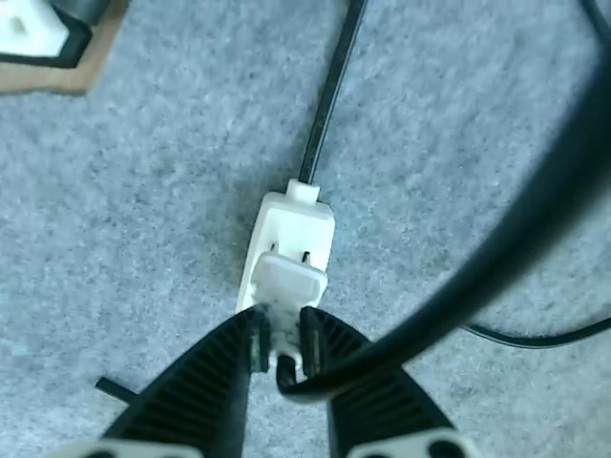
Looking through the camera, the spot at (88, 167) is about 6.1 inches away.
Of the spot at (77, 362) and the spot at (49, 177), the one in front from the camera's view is the spot at (49, 177).
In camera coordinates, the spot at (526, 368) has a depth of 8.2 inches.
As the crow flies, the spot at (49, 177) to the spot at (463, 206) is 6.1 inches.
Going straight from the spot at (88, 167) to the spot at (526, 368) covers 8.3 inches.
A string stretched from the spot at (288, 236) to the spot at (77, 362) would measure 4.4 inches.
